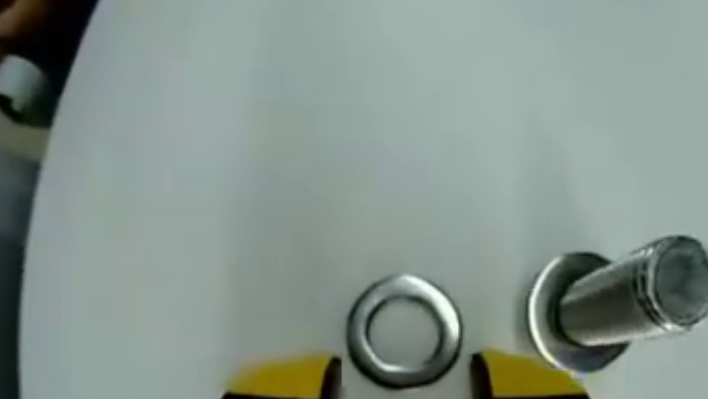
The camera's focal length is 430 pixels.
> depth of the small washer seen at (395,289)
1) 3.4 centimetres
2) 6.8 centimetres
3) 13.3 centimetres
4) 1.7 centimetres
3) 13.3 centimetres
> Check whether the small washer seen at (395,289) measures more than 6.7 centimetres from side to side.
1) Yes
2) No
2) No
